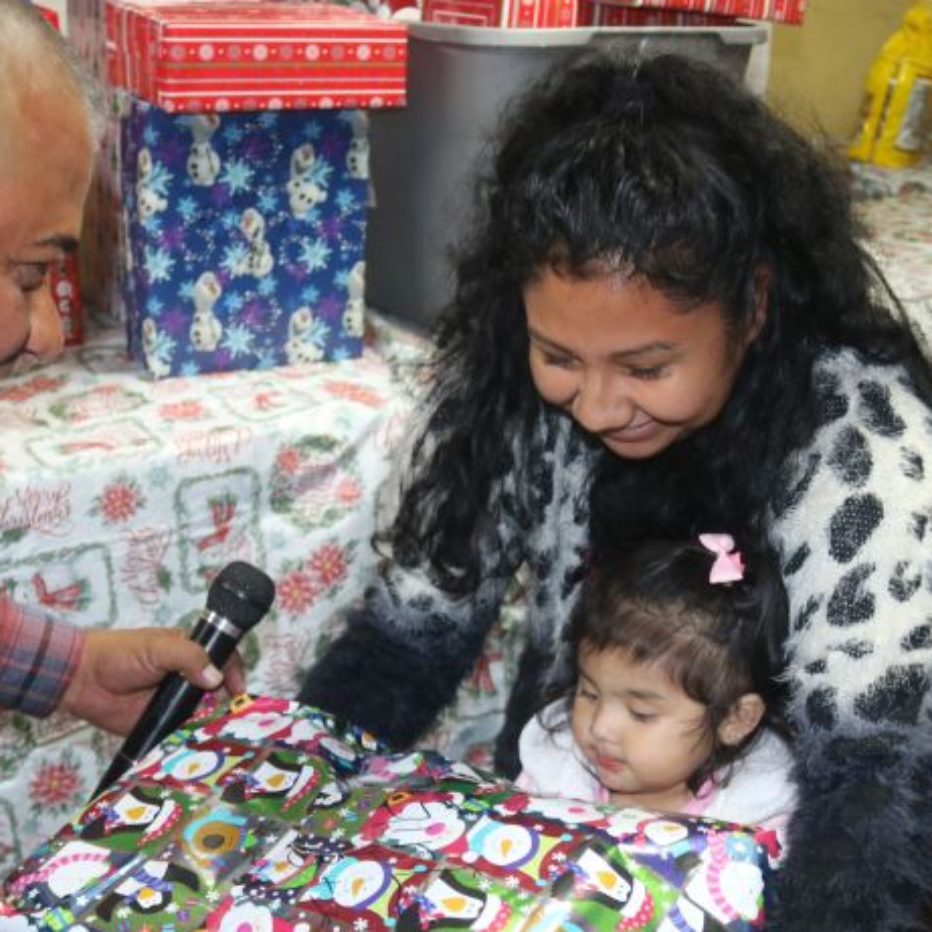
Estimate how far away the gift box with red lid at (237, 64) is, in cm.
166.8
